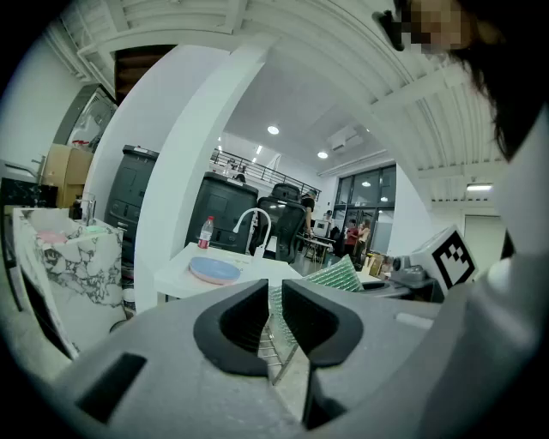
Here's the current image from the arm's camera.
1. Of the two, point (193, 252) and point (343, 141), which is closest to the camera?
point (193, 252)
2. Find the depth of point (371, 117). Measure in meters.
1.15
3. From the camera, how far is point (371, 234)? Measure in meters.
4.57
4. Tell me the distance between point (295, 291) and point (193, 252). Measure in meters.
0.74
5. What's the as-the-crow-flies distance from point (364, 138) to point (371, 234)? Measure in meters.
4.03
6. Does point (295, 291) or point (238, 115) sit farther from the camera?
point (238, 115)
